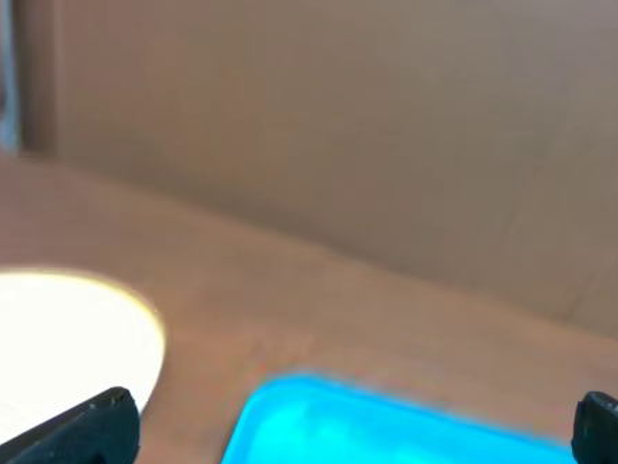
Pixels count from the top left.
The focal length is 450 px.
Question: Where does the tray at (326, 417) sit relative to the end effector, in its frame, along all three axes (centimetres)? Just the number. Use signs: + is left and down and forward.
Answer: [2.4, 19.4, 18.5]

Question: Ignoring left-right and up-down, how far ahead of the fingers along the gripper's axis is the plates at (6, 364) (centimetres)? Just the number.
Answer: 17.0

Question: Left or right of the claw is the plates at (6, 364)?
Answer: left

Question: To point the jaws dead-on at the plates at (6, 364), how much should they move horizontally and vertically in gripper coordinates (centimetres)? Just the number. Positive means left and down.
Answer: [24.1, 13.1]

